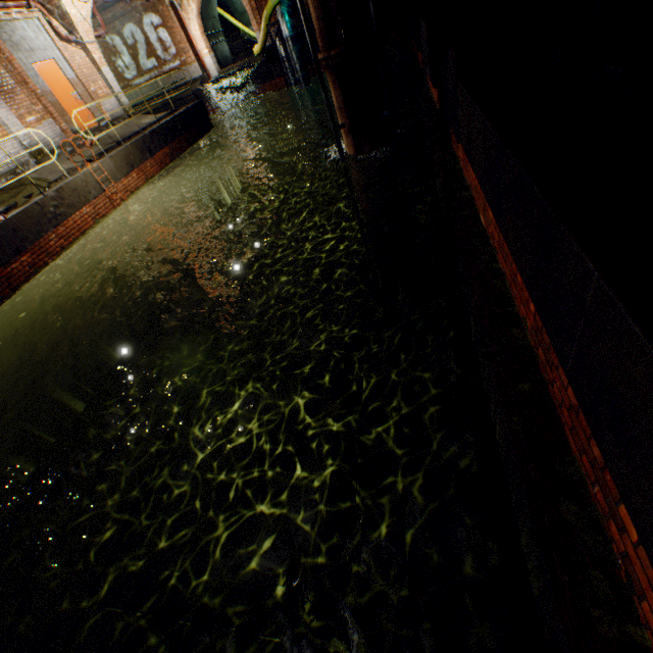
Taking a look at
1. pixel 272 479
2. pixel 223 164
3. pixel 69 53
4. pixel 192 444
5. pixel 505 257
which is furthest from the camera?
pixel 223 164

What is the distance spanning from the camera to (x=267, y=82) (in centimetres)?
1853

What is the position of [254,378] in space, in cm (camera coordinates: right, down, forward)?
(-195, 140, 887)

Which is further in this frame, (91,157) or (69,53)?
(69,53)

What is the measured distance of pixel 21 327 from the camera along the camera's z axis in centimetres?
764

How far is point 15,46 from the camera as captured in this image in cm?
1023

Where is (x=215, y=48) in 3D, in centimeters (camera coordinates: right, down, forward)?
(-747, -1876, 2203)

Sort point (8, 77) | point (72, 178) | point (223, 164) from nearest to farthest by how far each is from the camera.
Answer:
point (72, 178)
point (8, 77)
point (223, 164)

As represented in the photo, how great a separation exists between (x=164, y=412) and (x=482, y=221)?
8712mm

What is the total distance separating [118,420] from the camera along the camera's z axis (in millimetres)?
8719

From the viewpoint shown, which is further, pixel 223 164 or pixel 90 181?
pixel 223 164

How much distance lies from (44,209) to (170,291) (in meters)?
4.28

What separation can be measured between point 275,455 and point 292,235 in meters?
10.2

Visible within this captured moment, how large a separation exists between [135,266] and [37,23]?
29.0 ft

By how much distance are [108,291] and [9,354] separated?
3046mm

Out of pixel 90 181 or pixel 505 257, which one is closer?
pixel 505 257

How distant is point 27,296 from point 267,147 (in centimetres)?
1771

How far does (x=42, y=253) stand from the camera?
8242mm

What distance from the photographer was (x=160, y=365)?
32.6ft

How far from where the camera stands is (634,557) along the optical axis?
142cm

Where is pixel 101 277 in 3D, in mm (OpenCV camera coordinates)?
(-6659, -1465, 9664)

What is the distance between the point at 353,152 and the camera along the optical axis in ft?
22.0

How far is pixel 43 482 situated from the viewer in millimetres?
7488
